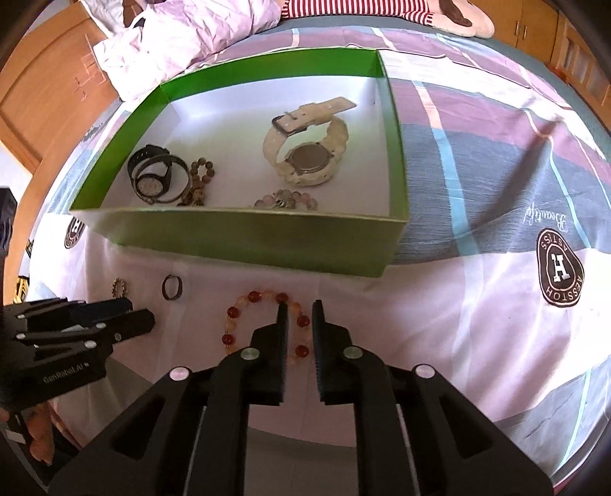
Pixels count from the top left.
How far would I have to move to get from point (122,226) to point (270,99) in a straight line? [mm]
217 mm.
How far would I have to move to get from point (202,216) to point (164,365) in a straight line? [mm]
128 mm.
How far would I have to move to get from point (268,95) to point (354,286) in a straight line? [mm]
238 mm.
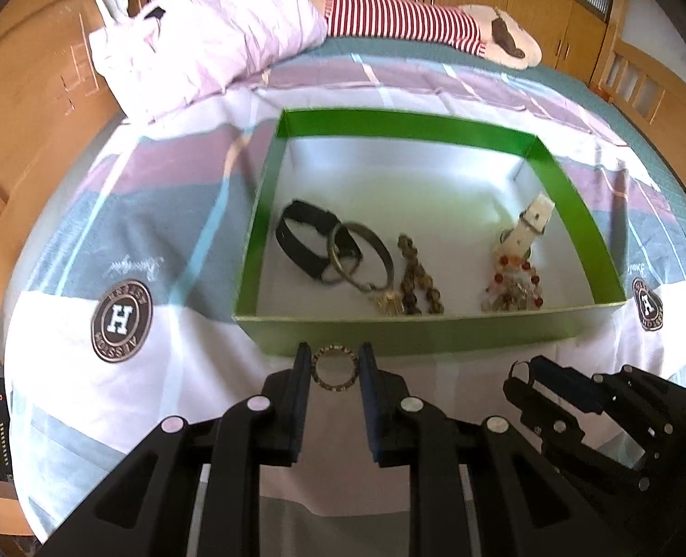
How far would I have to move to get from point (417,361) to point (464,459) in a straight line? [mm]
129 mm.
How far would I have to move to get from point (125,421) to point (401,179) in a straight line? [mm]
349 mm.
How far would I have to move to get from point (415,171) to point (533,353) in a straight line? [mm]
220 mm.
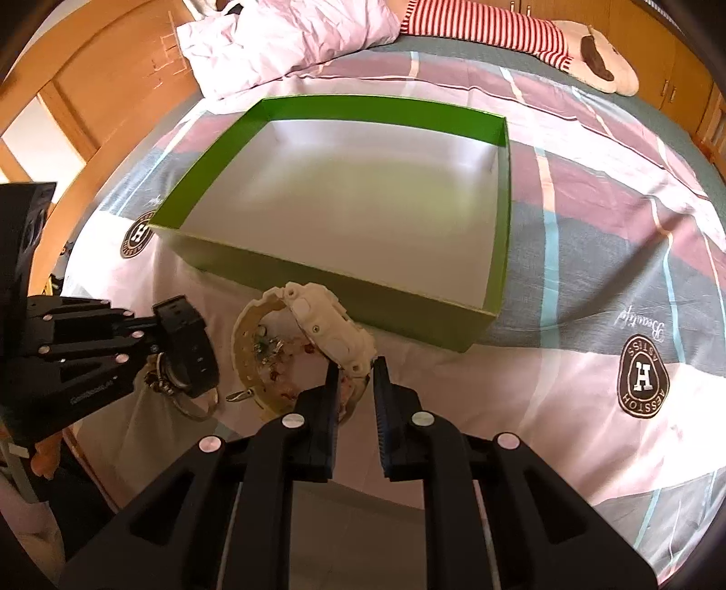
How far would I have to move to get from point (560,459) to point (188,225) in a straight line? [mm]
390 mm.
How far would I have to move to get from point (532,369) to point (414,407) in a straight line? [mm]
134 mm.
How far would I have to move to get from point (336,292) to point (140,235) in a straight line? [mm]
337 mm.
